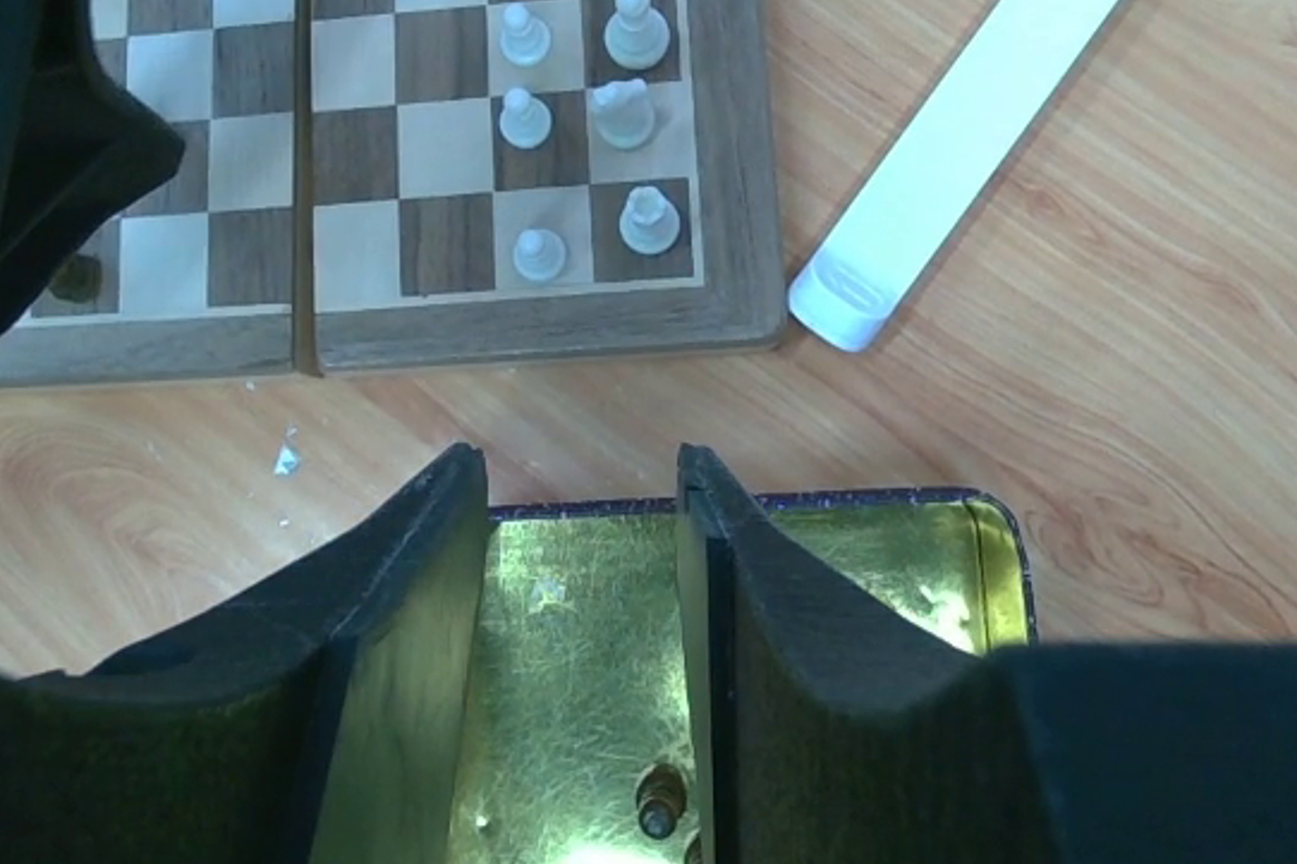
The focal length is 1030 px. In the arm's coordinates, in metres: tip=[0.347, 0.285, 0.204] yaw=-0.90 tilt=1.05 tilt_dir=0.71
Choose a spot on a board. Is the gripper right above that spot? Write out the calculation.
Board: pixel (429, 197)
Where the gripper would land: (646, 501)
Error right in the picture ≈ -0.065 m
Error up in the picture ≈ 0.093 m
Picture right, in the arm's axes = (cos(yaw), sin(yaw)) = (cos(-0.90), sin(-0.90)) = (0.622, -0.783)
Picture up, in the arm's axes = (-sin(yaw), cos(yaw)) = (0.783, 0.622)
Move = error right · picture right + error up · picture up = -0.065 · (0.622, -0.783) + 0.093 · (0.783, 0.622) = (0.032, 0.109) m
Target = tip + move = (0.347, 0.285) + (0.032, 0.109) = (0.379, 0.394) m
Length of the move = √(0.032² + 0.109²) = 0.114 m
Lined up (within 0.02 m)? 0.114 ≥ 0.02, so no
